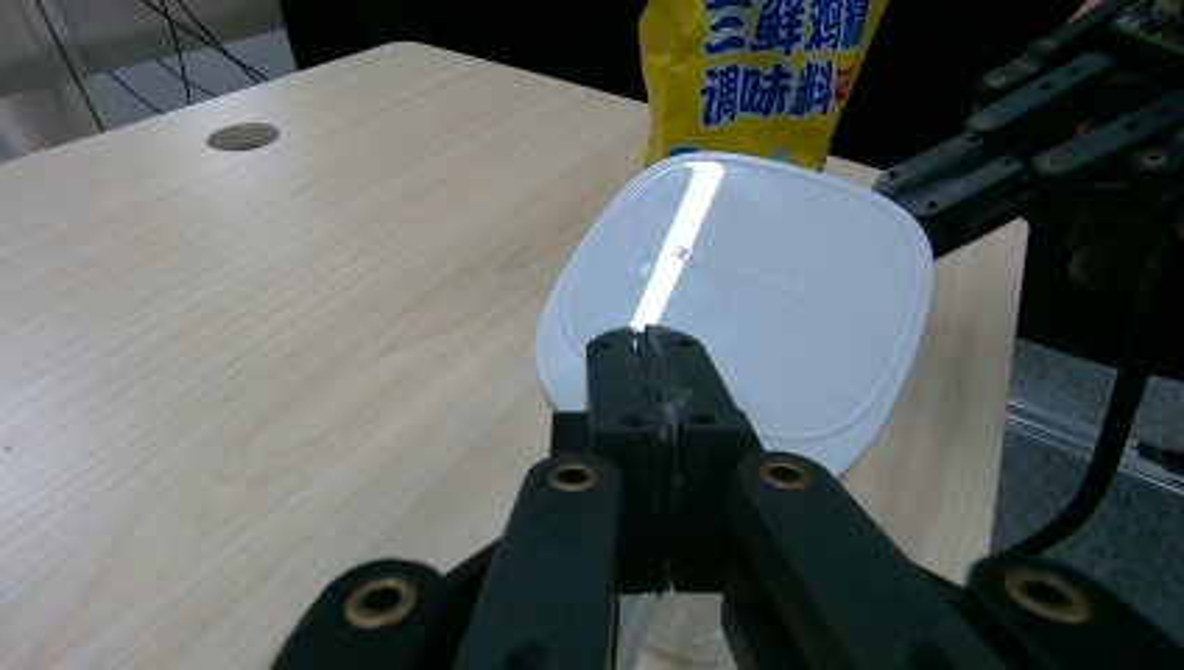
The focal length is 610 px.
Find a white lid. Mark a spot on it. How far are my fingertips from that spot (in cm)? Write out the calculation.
Where the fingertips would meet: pixel (643, 375), depth ≈ 11.4 cm
White lid: pixel (746, 252), depth ≈ 14.7 cm
Ahead = object depth - fingertip depth = 14.7 - 11.4 = 3.3 cm
Right of the fingertips ≈ 2.8 cm
Down from the fingertips ≈ -2.8 cm
Distance = √(ahead² + right² + down²) = √(3.3² + 2.8² + (-2.8)²) = 5.2 cm
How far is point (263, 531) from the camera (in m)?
0.21
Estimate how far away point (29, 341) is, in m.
0.27
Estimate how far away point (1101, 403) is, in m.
1.20
